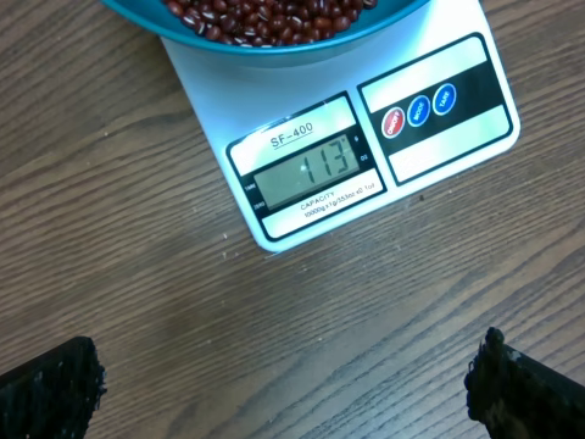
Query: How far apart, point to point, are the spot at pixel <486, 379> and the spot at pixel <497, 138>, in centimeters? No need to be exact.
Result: Around 15 centimeters
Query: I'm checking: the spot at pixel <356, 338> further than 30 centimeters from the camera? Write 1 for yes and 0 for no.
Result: 0
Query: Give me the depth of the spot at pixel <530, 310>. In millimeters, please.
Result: Around 226 millimeters
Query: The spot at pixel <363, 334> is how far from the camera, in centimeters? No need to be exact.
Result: Around 23 centimeters
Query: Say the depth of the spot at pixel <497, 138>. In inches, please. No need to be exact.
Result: Around 8 inches
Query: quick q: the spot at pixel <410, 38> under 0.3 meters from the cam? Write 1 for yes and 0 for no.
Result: 1
